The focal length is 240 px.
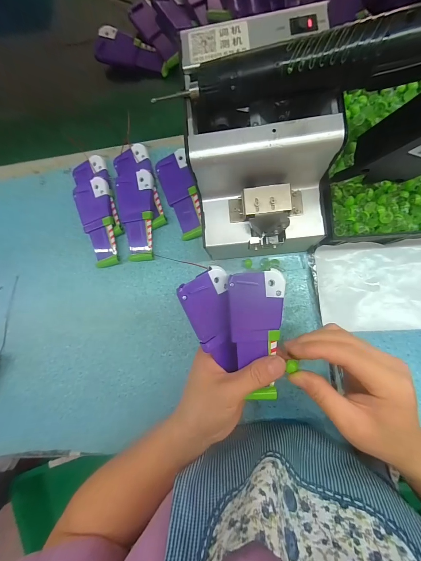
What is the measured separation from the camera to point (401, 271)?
0.996 ft

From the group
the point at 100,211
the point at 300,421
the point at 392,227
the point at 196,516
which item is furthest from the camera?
the point at 100,211

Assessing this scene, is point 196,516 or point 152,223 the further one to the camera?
point 152,223

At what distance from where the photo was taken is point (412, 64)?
6.31 inches

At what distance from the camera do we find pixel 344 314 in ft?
0.979

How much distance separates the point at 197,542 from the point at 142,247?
302mm

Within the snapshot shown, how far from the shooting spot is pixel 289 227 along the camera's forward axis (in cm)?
24.7

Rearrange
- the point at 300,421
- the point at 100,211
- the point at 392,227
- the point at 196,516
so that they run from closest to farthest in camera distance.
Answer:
1. the point at 196,516
2. the point at 392,227
3. the point at 300,421
4. the point at 100,211

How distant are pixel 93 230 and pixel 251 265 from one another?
22.4 cm

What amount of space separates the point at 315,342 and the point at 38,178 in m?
0.466

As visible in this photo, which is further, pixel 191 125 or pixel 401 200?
pixel 401 200

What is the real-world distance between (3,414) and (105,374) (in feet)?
0.537

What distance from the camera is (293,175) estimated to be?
0.246m

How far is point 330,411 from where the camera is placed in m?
0.197

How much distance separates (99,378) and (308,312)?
0.300 metres

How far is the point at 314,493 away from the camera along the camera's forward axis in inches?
8.44

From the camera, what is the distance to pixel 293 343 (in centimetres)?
21.2

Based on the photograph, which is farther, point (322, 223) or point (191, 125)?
point (322, 223)

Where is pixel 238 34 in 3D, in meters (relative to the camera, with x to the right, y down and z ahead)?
(0.023, -0.206, 0.204)

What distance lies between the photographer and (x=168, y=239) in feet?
1.119

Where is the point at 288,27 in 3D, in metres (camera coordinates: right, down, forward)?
(0.064, -0.206, 0.199)

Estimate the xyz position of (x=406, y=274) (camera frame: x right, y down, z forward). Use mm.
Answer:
(243, -7, 302)

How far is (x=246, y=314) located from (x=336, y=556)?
0.592 ft
